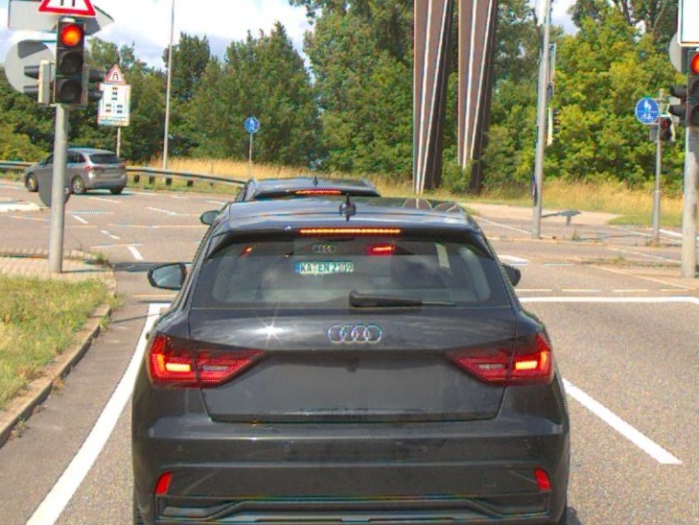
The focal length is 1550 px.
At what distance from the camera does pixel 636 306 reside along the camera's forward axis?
17.8m

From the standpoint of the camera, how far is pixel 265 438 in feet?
18.6

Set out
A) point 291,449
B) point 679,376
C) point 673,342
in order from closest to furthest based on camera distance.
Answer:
point 291,449 < point 679,376 < point 673,342

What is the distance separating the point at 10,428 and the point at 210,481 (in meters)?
3.68

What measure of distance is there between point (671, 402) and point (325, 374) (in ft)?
17.3

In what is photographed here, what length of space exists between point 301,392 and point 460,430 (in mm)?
620

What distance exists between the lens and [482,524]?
225 inches

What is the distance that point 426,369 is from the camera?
584 centimetres

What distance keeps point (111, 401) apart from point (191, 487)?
514 centimetres

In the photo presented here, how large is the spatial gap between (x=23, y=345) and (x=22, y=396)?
214 centimetres

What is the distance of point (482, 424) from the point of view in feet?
19.1

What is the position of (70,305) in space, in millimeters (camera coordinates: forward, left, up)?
(16198, 2911, -427)

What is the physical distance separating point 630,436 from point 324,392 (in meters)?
3.79

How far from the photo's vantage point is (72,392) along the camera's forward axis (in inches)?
435

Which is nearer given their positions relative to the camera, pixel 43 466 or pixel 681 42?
pixel 43 466

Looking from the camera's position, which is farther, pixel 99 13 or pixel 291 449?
pixel 99 13

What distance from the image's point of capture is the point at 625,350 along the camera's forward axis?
537 inches

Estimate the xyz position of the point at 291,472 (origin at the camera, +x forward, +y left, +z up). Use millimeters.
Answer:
(5703, 212, -728)

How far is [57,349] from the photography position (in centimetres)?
1249

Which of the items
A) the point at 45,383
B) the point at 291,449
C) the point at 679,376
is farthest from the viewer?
the point at 679,376

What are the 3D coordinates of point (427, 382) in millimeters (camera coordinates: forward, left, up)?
(5832, -292, -427)

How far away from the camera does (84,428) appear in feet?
31.1

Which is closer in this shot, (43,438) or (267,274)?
(267,274)
